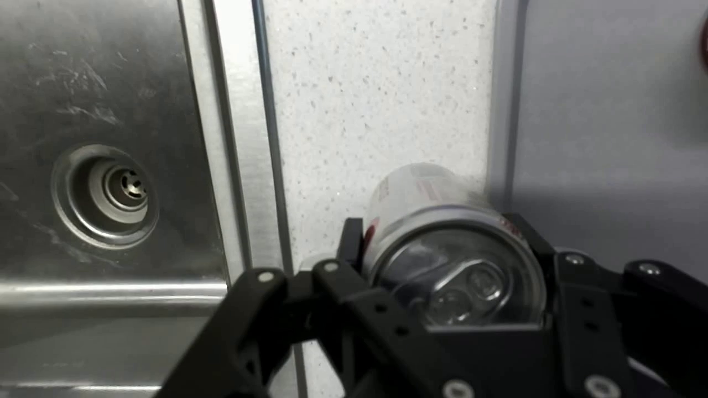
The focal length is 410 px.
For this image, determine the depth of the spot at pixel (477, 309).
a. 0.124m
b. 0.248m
a. 0.124m
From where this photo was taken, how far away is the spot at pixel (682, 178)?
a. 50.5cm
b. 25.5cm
b. 25.5cm
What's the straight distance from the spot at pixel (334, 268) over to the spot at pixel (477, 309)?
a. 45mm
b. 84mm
a. 45mm
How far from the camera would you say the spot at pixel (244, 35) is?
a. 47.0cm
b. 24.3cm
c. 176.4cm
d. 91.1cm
b. 24.3cm
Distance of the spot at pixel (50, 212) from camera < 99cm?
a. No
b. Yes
b. Yes
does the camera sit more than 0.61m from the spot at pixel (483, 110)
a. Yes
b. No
b. No
